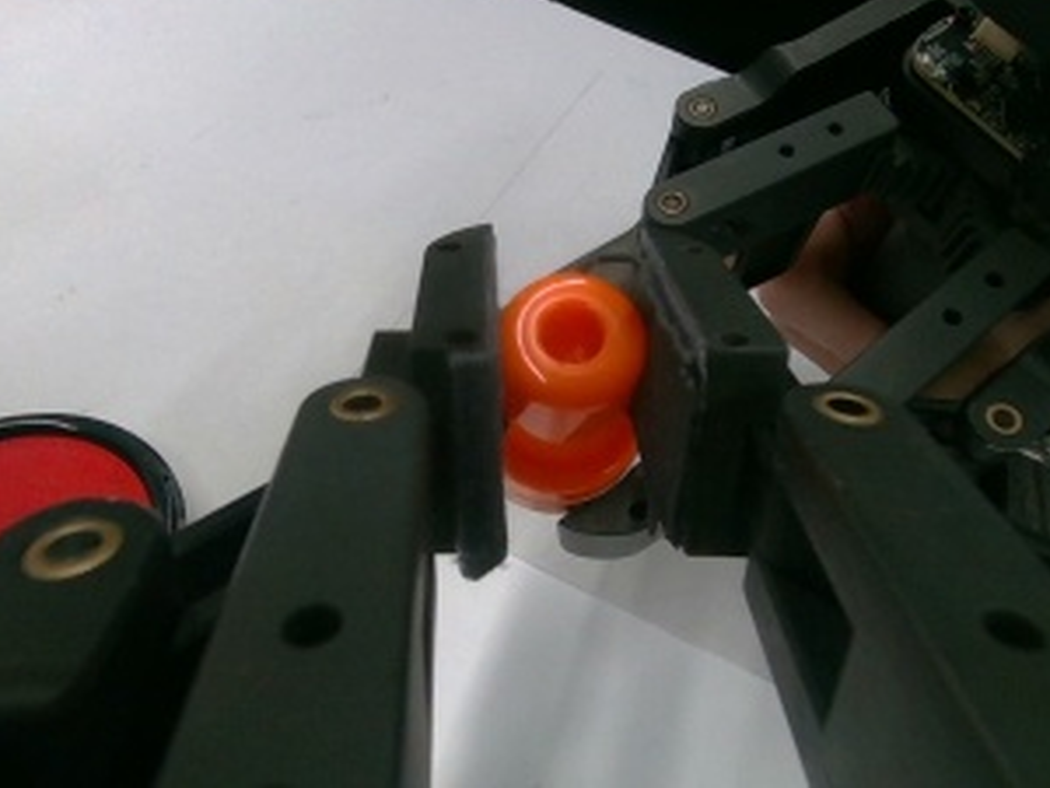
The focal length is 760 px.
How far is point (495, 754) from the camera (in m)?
0.168
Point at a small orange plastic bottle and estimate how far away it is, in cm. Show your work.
Location: (568, 323)
Edges: (574, 274), (574, 502)
Apparent size = 502 − 274 = 228 px
Physical size ≈ 3.2 cm
Depth = focal length × physical size ÷ apparent size = 760 × 3.2 ÷ 228 = 10.7 cm
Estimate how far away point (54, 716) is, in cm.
4.7
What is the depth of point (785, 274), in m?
0.173
